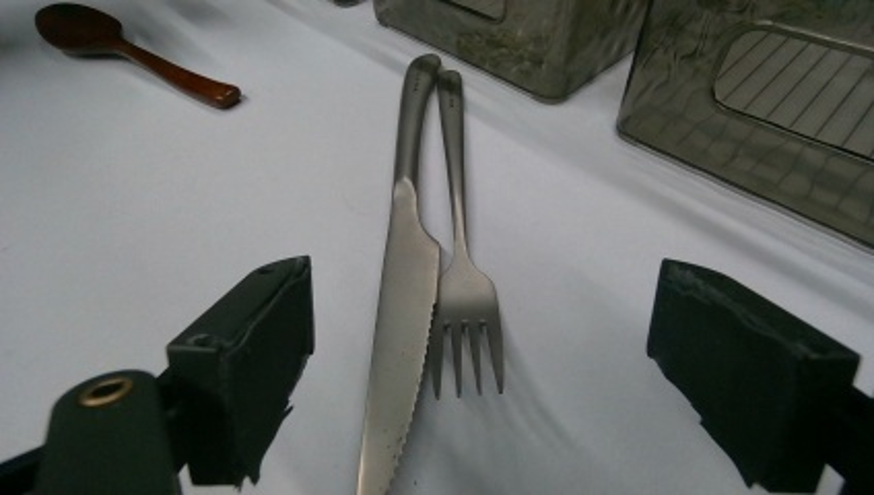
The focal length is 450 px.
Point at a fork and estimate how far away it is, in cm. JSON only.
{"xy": [464, 312], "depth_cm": 14.9}
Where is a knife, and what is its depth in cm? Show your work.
Pixel: (411, 262)
Edge pixels: (383, 272), (436, 279)
Size in pixels = sqrt((436 - 383)**2 + (279 - 272)**2) = 53 px
Physical size ~ 1.9 cm
Distance = focal length * physical size / size in pixels = 450 * 1.9 / 53 = 16.1 cm
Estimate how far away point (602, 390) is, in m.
0.132
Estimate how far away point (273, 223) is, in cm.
18.6
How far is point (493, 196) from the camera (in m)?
0.186
